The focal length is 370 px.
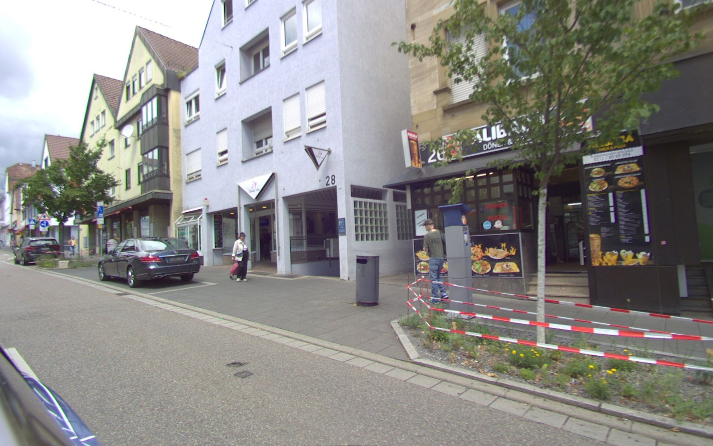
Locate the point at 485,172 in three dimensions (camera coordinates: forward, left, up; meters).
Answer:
(8.29, -3.01, 1.07)

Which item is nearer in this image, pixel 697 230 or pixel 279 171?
pixel 697 230

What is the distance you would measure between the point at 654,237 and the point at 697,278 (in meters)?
1.46

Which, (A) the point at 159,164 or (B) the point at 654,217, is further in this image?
(A) the point at 159,164

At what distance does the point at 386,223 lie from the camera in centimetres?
1268

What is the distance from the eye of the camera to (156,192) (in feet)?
62.8

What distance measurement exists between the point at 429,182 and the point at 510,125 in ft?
16.5

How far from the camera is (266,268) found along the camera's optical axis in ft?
50.3

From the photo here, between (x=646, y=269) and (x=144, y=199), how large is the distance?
20705 mm

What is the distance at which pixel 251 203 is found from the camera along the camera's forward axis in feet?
47.7

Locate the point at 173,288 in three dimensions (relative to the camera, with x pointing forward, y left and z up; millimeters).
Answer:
(10897, 5222, -1921)

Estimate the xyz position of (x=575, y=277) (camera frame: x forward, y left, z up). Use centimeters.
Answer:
(757, -459, -112)

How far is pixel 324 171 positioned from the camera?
11779mm

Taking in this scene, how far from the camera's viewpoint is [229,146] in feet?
51.6

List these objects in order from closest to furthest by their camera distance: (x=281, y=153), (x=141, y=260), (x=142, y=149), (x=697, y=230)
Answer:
1. (x=697, y=230)
2. (x=141, y=260)
3. (x=281, y=153)
4. (x=142, y=149)

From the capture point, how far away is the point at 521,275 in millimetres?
7743

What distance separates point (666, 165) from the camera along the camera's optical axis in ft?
20.6

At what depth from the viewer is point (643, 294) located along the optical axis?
21.1ft

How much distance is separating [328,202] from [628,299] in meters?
12.6

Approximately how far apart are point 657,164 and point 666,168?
0.13 metres

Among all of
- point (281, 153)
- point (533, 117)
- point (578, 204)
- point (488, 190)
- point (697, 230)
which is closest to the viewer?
point (533, 117)

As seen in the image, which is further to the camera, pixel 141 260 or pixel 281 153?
pixel 281 153

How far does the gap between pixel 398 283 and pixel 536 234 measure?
373 cm
